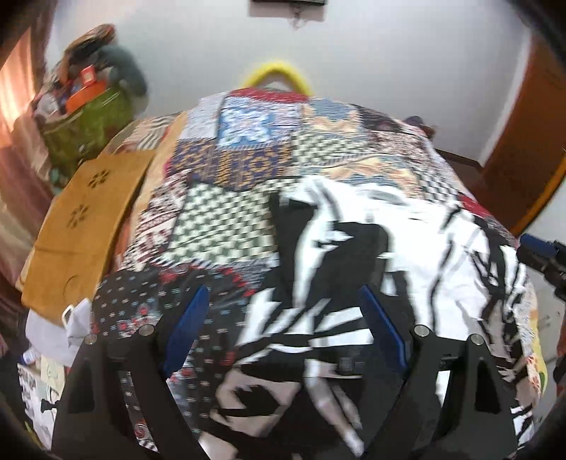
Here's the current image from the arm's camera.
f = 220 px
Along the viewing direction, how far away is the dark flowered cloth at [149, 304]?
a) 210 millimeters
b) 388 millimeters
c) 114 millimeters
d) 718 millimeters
a) 210 millimeters
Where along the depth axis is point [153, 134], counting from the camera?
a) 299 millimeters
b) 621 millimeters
b) 621 millimeters
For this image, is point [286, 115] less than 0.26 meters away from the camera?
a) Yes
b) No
b) No
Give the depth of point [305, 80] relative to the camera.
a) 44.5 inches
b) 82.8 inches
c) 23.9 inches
a) 44.5 inches
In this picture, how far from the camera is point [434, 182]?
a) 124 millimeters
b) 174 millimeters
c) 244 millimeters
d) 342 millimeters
d) 342 millimeters
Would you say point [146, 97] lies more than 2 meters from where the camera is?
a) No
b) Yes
a) No
